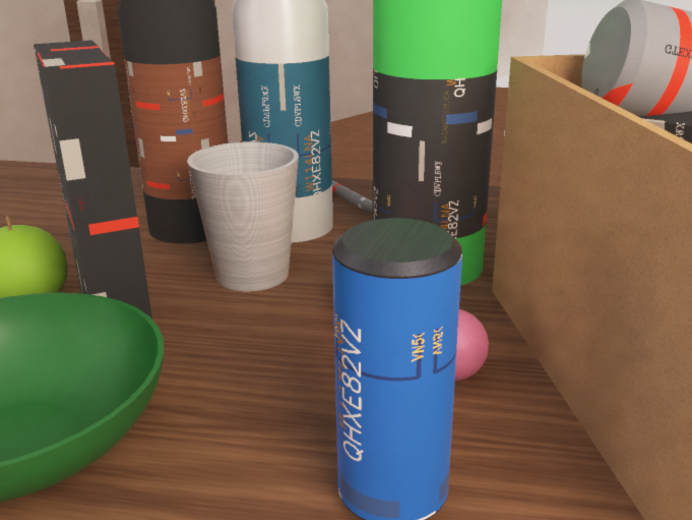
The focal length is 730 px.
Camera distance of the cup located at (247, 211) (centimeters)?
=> The cup located at (247, 211) sits 51.3 cm from the camera.
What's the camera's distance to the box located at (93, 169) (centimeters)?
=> The box located at (93, 169) lies at roughly 43.0 cm from the camera.
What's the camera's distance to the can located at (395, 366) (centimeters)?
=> Relative to the camera, the can located at (395, 366) sits at a depth of 29.3 cm.
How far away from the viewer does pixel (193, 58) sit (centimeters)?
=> From the lens, pixel (193, 58) is about 57.3 cm away.
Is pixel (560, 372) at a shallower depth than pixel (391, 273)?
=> no
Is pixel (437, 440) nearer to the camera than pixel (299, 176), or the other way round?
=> Weighing pixel (299, 176) against pixel (437, 440) for camera distance, the nearer is pixel (437, 440).
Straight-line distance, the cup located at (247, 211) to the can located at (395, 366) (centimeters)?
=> Measured in 3D, the distance from the cup located at (247, 211) to the can located at (395, 366) is 24.9 cm.
